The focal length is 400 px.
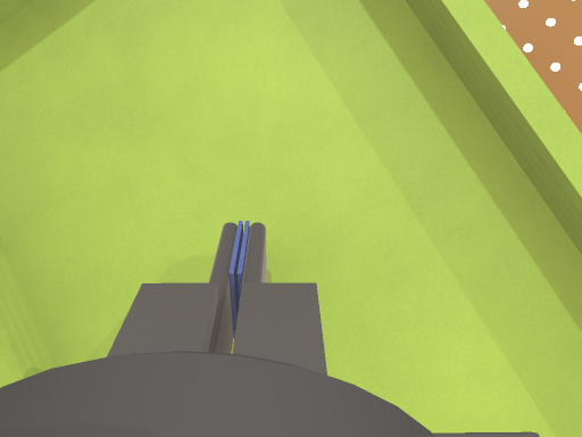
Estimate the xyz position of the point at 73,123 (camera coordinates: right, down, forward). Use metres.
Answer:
(-0.071, -0.031, 0.132)

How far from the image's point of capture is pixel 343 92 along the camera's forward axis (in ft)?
0.380

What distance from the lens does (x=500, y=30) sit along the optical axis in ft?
0.303

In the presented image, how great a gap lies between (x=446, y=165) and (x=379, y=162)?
1.8 centimetres

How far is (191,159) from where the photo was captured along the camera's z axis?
0.124 metres

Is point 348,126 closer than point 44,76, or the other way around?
point 348,126

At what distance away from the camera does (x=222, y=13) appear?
125 millimetres

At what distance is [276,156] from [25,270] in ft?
0.298

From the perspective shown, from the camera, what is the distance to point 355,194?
4.47 inches

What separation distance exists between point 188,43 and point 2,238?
89 millimetres

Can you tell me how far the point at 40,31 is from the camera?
5.39 inches

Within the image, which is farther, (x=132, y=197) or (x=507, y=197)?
(x=132, y=197)

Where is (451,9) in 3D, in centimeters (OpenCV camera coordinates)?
(3.8, -4.9, 9.5)

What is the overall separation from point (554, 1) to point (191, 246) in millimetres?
122

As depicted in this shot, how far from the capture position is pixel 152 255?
0.407ft

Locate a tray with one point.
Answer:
[338, 170]

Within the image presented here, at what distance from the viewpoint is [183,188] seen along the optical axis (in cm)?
12.4
